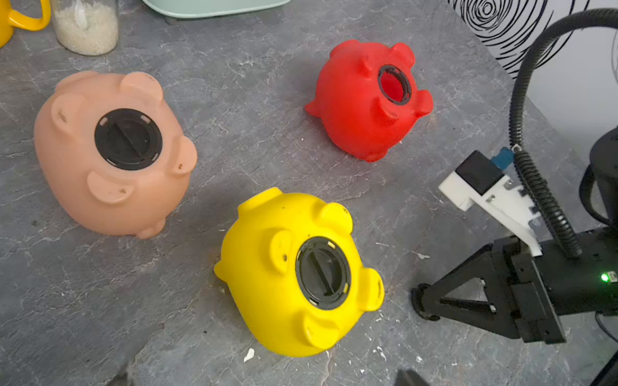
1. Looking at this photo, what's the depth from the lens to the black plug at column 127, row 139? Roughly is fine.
231 millimeters
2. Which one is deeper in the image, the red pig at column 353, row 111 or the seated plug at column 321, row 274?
the red pig
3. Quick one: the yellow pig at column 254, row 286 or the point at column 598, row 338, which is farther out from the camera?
the point at column 598, row 338
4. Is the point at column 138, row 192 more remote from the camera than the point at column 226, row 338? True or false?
false
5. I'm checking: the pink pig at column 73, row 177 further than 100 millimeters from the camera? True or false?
true
